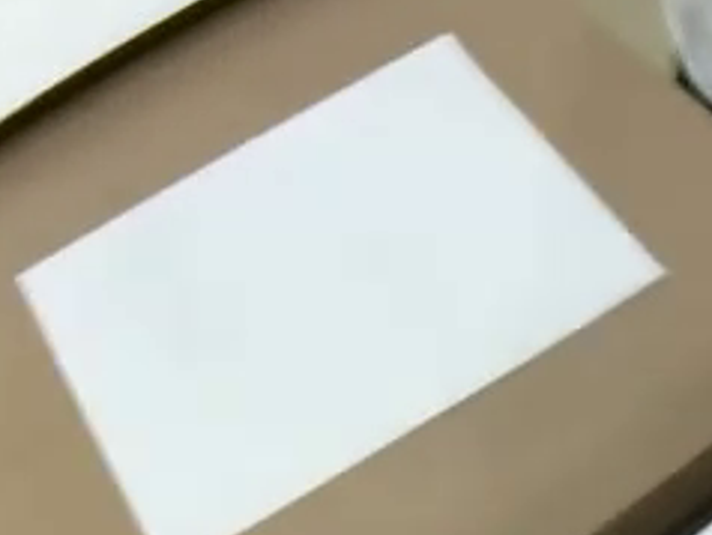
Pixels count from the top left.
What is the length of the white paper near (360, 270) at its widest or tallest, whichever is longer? My estimate is 294 mm.
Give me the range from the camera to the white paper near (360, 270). It's roughly 570 mm from the lens.
